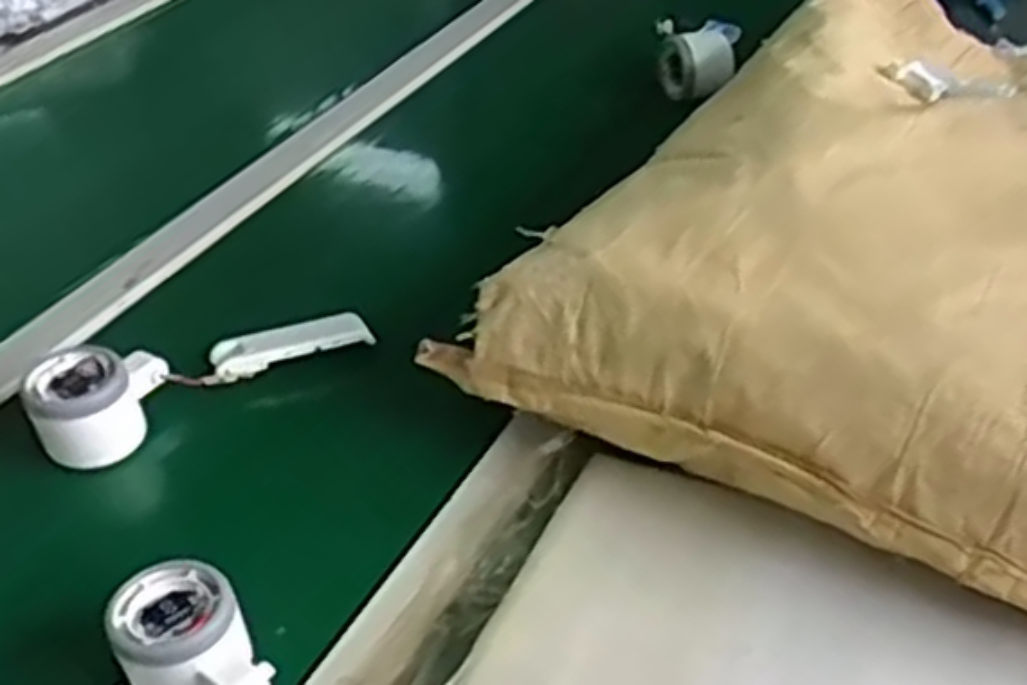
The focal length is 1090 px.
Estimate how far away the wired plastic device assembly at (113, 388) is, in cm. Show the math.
Edge pixels: (45, 453), (351, 311)
Real size ≈ 21.5 cm
Size in pixels = √((351 − 45)² + (453 − 311)²) = 337 px
Depth = focal length × real size / size in pixels = 1090 × 21.5 / 337 = 69.5 cm
